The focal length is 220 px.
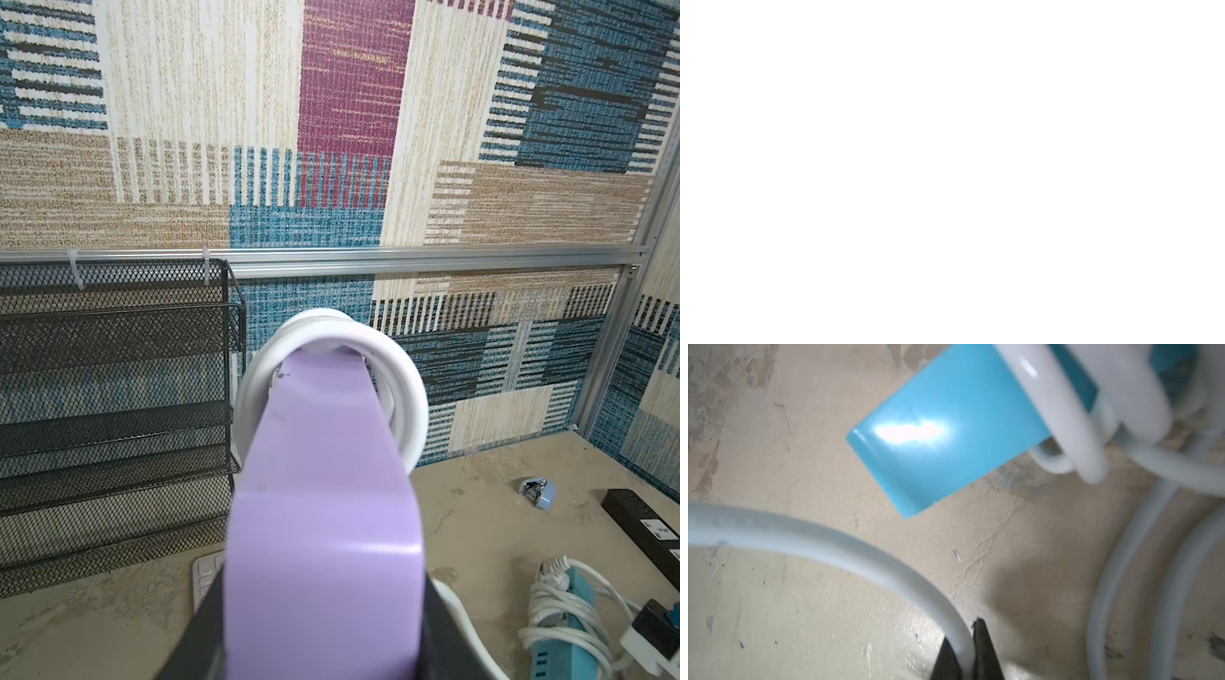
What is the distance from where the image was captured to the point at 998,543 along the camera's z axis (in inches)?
4.44

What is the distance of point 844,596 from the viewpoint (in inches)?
6.21

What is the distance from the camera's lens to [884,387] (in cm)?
15.0

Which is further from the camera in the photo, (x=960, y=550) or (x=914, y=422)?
(x=960, y=550)

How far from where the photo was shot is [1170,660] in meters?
0.080

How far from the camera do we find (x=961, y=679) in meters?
0.073

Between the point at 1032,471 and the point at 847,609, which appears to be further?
the point at 847,609

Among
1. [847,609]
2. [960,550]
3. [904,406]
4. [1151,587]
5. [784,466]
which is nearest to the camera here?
[904,406]

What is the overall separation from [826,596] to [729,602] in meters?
0.141

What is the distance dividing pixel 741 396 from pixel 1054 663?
341 millimetres

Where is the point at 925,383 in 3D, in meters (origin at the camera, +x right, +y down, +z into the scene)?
(-0.008, -0.033, 0.062)

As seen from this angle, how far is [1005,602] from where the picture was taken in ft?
0.363

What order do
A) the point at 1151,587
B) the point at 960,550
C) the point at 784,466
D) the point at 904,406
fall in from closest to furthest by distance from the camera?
the point at 904,406
the point at 1151,587
the point at 960,550
the point at 784,466

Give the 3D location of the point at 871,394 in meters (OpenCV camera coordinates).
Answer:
(-0.059, -0.077, 0.155)

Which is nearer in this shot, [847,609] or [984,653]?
[984,653]

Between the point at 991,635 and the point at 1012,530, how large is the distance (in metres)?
0.052

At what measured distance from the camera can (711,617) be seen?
0.238 metres

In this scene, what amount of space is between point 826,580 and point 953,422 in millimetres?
158

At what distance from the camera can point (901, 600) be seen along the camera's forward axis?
0.138 meters

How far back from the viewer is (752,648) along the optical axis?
0.667 ft

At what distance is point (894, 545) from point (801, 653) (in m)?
0.121

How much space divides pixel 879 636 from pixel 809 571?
0.256ft

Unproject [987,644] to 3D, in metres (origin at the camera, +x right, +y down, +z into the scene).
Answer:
(0.011, 0.044, 0.078)
